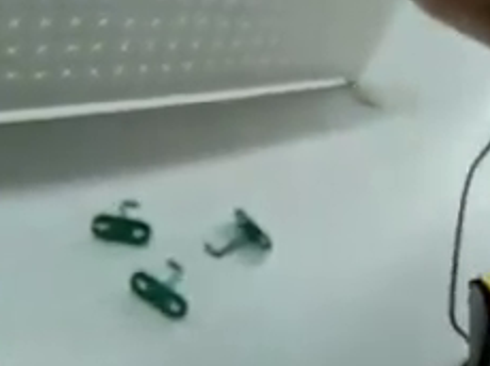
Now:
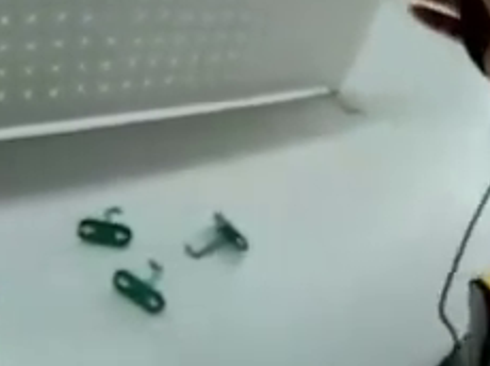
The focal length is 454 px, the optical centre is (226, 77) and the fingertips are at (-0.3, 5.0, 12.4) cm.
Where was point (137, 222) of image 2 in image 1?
[154, 218]
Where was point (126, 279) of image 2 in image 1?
[145, 281]
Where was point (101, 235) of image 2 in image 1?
[116, 231]
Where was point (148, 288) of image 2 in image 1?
[167, 290]
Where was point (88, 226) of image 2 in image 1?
[103, 222]
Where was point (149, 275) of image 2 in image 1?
[168, 276]
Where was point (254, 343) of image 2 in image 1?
[275, 349]
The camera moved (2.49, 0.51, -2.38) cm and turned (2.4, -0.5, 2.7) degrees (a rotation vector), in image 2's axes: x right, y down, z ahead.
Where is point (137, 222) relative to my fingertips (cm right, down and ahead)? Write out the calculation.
Match in image 1: (154, 218)
Lens distortion: small
Corrected for the turn = (154, 218) rotated by (-2.4, 0.5, -2.7) degrees = (164, 242)
Disparity in x = 164 - 137 = 27 px
Pixels from centre = 164 - 226 = -62 px
Depth = (focal length · move right - pixels from centre · move ahead) / disparity = (454 · 2.49 - (-62) · (-2.38)) / 27 = (1130.46 - 147.56) / 27 = 982.9 / 27 = 36.4 cm
Right of the camera ≈ -7.5 cm
Down from the camera ≈ 12.2 cm
Offset = (right, down, depth) - fingertips = (-7.5, 12.2, 36.4) - (-0.3, 5.0, 12.4) = (-7.2, 7.2, 24.0) cm
Would the fingertips close on that exact spot? no
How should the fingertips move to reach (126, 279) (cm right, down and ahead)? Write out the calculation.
Match in image 1: (145, 281)
Lens distortion: noticeable, but triangulation still works here
Corrected for the turn = (145, 281) rotated by (-2.4, 0.5, -2.7) degrees = (158, 308)
Disparity in x = 158 - 126 = 32 px
Pixels from centre = 158 - 226 = -68 px
Depth = (focal length · move right - pixels from centre · move ahead) / disparity = (454 · 2.49 - (-68) · (-2.38)) / 32 = (1130.46 - 161.84) / 32 = 968.62 / 32 = 30.3 cm
Right of the camera ≈ -7.2 cm
Down from the camera ≈ 14.7 cm
Offset = (right, down, depth) - fingertips = (-7.2, 14.7, 30.3) - (-0.3, 5.0, 12.4) = (-6.9, 9.7, 17.9) cm
Would the fingertips close on that exact spot? no
